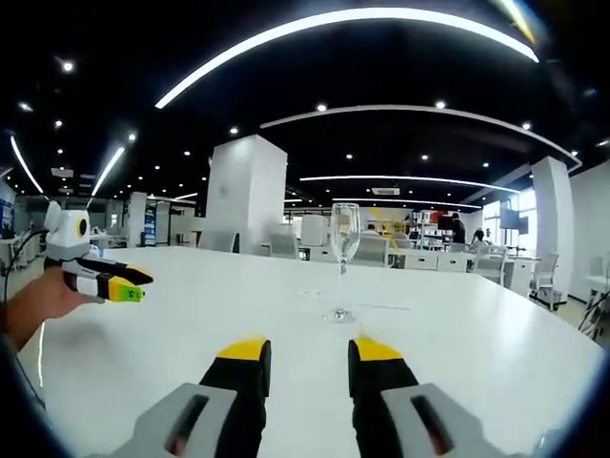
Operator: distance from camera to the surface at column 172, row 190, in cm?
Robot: About 526.2 cm from the camera.
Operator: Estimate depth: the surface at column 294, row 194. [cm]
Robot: 503.2 cm, roughly.
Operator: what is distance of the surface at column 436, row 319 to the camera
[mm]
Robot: Estimated at 345 mm.
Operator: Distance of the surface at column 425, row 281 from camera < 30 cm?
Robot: no
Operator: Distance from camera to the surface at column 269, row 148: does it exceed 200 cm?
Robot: yes
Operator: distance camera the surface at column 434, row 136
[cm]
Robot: Roughly 270.2 cm.
